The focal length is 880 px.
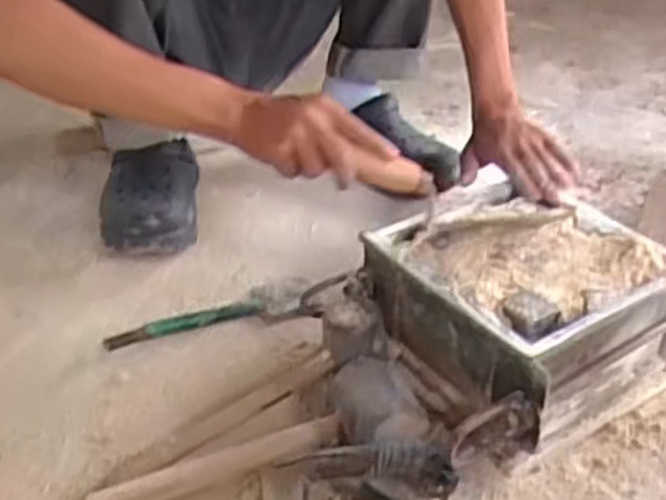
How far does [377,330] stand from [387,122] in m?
0.445

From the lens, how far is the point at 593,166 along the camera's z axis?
1296mm

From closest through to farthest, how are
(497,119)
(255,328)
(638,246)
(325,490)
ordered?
(325,490) → (638,246) → (255,328) → (497,119)

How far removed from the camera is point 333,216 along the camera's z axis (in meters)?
1.080

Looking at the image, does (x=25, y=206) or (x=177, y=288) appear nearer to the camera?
(x=177, y=288)

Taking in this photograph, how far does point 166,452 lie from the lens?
2.450 ft

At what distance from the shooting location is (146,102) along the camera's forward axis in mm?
771

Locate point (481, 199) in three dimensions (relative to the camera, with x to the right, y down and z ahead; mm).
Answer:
(157, -53, 924)

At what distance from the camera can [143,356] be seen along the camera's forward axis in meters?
0.863

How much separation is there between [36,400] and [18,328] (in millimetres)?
125

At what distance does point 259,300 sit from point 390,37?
50.0 cm

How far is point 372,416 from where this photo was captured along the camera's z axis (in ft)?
2.325

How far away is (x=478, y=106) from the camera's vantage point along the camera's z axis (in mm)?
1022

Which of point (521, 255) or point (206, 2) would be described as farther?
point (206, 2)

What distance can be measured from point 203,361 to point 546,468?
34.6cm

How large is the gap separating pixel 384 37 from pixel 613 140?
0.422m

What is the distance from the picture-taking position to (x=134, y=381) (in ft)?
2.765

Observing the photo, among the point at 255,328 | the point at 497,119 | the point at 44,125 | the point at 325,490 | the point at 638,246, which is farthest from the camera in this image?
the point at 44,125

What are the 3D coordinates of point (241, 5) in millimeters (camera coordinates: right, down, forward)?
(-111, -297, 1065)

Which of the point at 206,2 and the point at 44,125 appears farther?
the point at 44,125

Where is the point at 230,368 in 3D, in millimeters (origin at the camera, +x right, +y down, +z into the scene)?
(-103, 119, 879)

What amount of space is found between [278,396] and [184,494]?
133 millimetres

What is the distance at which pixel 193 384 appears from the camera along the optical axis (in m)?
0.855
